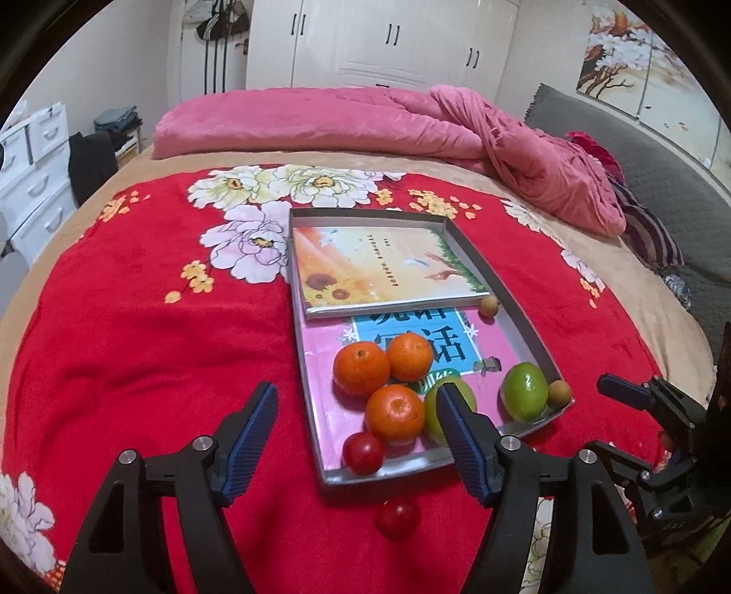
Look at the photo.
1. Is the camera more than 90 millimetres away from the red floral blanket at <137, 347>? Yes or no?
Yes
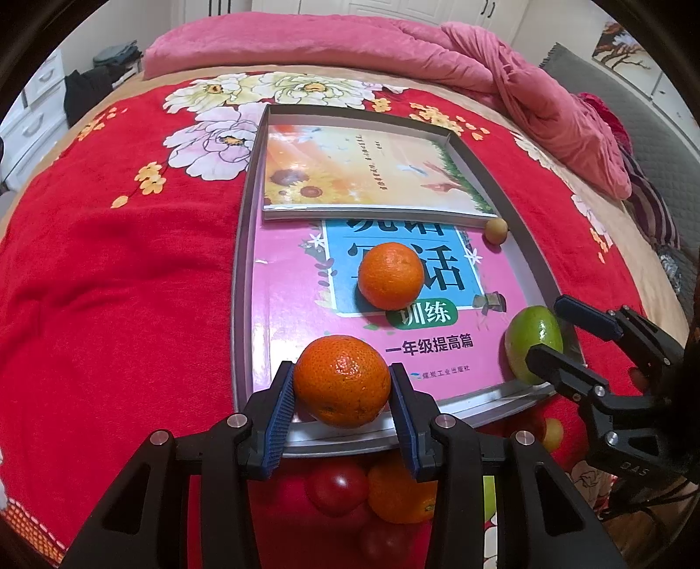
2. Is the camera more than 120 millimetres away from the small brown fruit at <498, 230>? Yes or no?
Yes
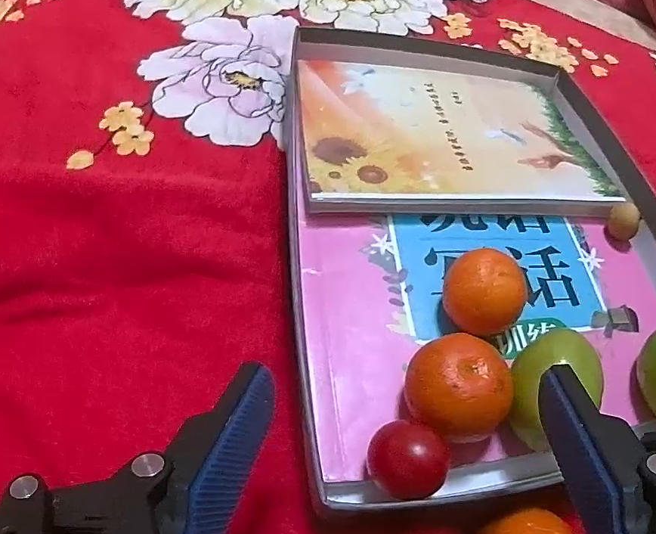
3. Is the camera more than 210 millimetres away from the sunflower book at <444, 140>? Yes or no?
Yes
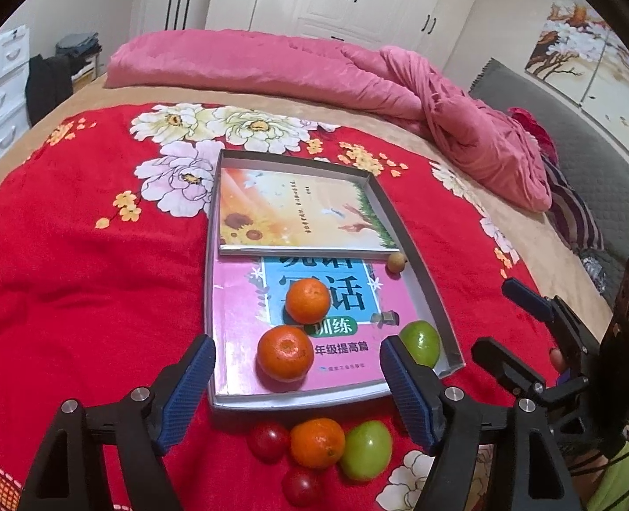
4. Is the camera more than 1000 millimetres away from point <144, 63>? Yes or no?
No
